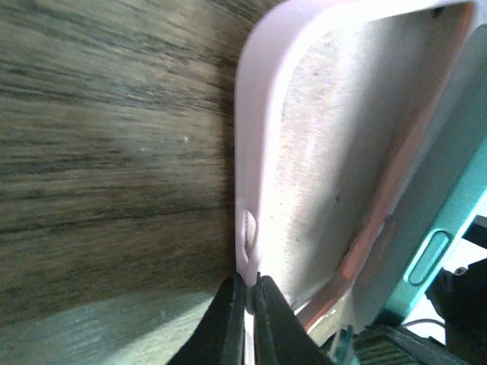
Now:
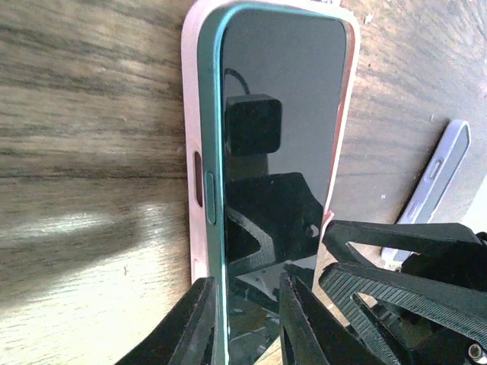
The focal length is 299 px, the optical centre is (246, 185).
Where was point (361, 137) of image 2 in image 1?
hidden
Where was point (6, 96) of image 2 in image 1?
[38, 117]
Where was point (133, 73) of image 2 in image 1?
[203, 80]
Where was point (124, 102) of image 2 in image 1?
[187, 118]
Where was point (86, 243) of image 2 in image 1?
[121, 295]
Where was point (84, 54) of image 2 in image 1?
[149, 53]
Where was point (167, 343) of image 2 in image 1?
on the gripper
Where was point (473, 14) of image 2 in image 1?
out of view
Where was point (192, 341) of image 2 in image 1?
on the gripper
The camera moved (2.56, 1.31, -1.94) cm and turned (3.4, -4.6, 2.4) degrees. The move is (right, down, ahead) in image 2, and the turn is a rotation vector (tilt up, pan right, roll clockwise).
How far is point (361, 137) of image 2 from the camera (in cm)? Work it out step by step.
Same point in image 1: hidden, so can't triangulate
Depth ≈ 17.6 cm
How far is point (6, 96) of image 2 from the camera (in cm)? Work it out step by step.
Same point in image 1: (38, 117)
Lens distortion: small
Corrected for the turn = (38, 117) rotated by (-3.4, 4.6, -2.4) degrees = (72, 146)
Shift in x = 72 - 6 = 66 px
Pixels from centre = 72 - 246 = -174 px
Depth = (focal length * move right - pixels from centre * move ahead) / shift = (299 * 2.56 - (-174) * (-1.94)) / 66 = (765.44 - 337.56) / 66 = 427.88 / 66 = 6.5 cm
